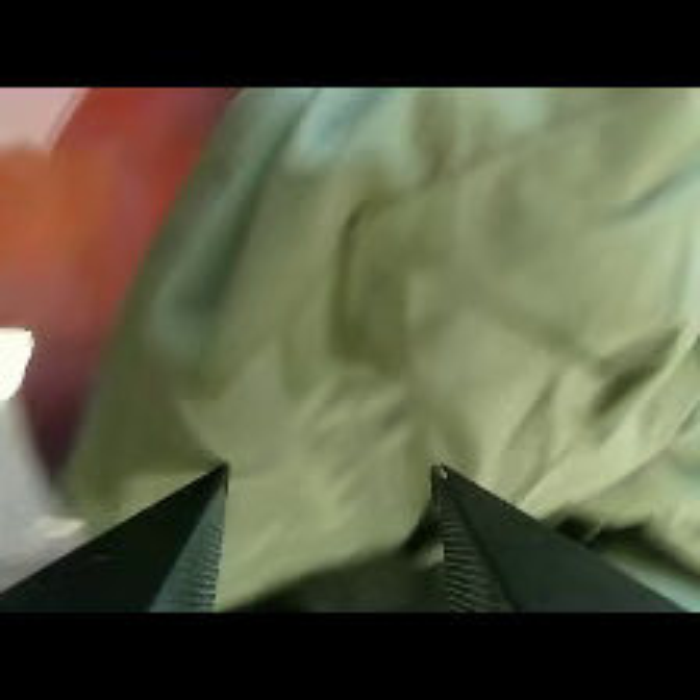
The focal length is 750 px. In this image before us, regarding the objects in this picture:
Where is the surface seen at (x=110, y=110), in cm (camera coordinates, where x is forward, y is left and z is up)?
(18.1, 5.2, 6.1)

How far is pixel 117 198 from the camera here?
190 millimetres

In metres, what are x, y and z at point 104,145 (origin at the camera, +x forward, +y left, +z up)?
(0.184, 0.054, 0.053)

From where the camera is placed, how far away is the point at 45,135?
17.5 centimetres

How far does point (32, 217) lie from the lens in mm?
180

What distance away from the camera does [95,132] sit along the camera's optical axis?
0.181 m

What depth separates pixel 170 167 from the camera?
195 millimetres

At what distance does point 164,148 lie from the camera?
0.192 m

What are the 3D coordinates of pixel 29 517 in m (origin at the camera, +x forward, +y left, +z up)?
(0.208, 0.082, -0.043)

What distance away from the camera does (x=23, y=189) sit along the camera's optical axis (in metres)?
0.177

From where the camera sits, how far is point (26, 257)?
0.183 m

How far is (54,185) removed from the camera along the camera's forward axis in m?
0.180
